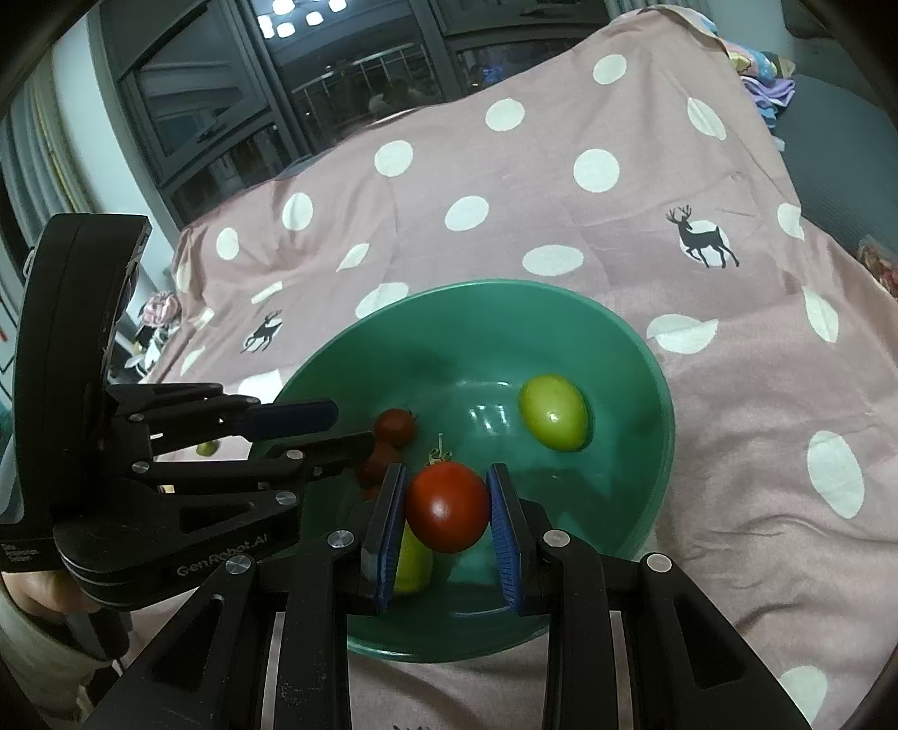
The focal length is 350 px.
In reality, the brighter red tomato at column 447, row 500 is 0.028 metres wide.
